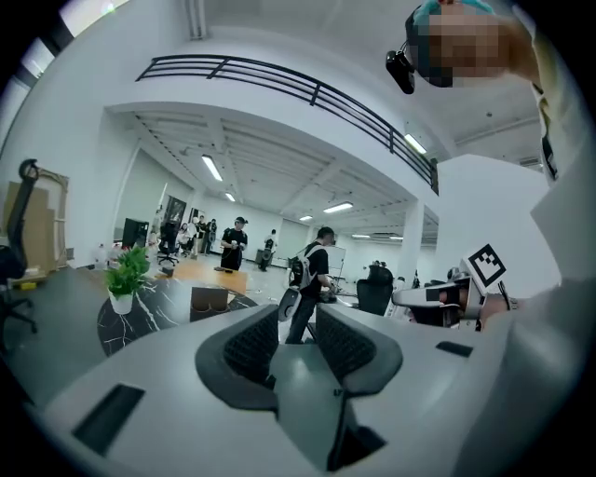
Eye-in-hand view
How do the surface at (x=239, y=163) and the surface at (x=391, y=184) compare, which is closer to the camera?
Answer: The surface at (x=391, y=184)
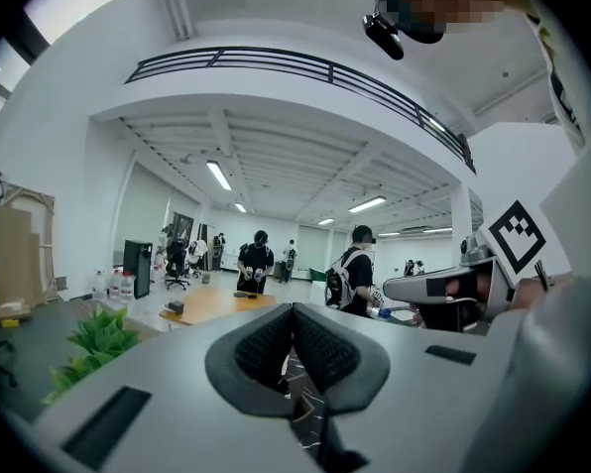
How do the surface at (x=282, y=148) and the surface at (x=395, y=204) compare, which is closer to the camera?
Answer: The surface at (x=282, y=148)
